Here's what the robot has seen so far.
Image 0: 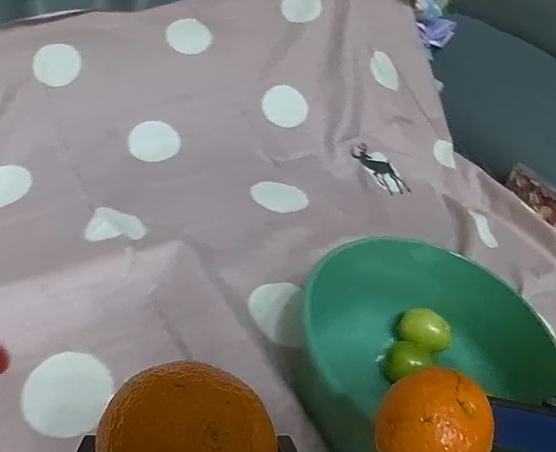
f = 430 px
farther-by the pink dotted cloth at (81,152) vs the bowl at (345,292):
7 in.
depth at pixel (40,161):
19 in.
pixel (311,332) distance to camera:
9 in.
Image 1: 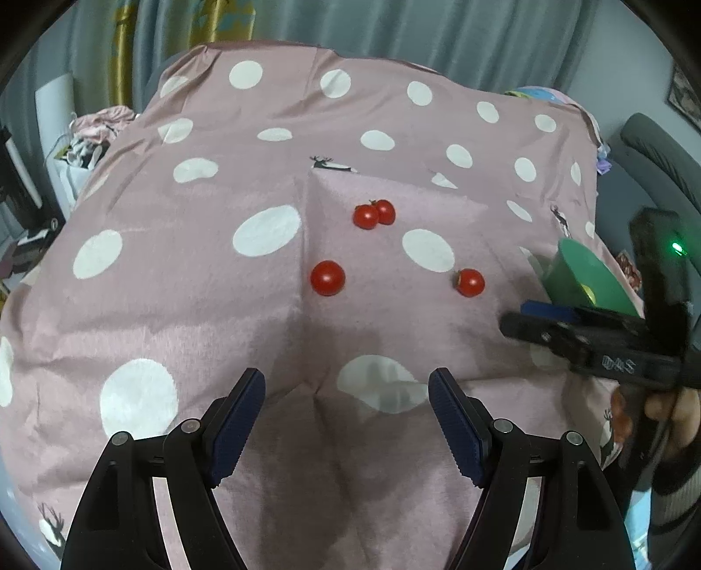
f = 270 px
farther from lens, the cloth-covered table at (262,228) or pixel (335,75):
Pixel (335,75).
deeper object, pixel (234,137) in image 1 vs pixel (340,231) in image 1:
Pixel (234,137) in image 1.
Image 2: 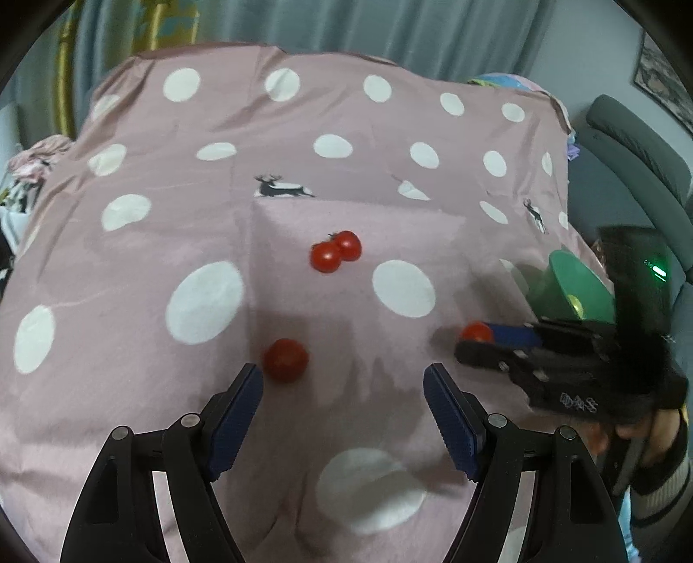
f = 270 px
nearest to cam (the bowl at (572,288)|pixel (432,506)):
Pixel (432,506).
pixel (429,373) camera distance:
4 in.
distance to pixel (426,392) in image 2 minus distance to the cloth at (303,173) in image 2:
-10 in.
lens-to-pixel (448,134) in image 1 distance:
20 in.
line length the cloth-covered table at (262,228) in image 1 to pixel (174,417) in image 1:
7 in.
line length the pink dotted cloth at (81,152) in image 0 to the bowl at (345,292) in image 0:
15 in.
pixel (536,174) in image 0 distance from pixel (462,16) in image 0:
17 in.
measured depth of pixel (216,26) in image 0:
24 in.
